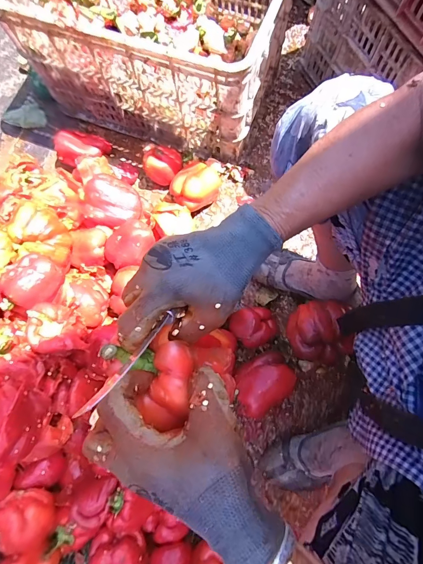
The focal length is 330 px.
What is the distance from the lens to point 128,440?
24.1 centimetres

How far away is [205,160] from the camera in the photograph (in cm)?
80.2

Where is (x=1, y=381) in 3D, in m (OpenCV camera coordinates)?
(-0.293, 0.135, 0.495)

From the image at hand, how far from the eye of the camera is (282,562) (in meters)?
0.227

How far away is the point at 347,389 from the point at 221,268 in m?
0.551

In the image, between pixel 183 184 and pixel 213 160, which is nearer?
pixel 183 184

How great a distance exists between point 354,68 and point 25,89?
839mm

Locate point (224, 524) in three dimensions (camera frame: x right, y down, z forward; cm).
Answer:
(1.0, 15.7, 23.0)

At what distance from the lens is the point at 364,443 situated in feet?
1.443

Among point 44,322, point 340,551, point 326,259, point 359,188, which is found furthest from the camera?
point 326,259

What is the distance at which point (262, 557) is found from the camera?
0.728 feet

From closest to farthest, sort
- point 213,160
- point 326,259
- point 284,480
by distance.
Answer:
1. point 326,259
2. point 284,480
3. point 213,160

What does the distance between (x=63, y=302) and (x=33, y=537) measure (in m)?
0.344

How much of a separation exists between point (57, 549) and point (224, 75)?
0.804 meters

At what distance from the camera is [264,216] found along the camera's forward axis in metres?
0.274

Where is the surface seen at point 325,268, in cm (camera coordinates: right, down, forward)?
(20.5, -2.9, 58.8)

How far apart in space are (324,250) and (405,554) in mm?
396

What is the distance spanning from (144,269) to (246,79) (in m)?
0.453

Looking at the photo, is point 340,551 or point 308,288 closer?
point 340,551

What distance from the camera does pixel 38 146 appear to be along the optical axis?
32.74 inches

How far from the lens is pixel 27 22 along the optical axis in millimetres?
582

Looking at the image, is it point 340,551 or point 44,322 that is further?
point 44,322

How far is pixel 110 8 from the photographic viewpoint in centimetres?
63.5
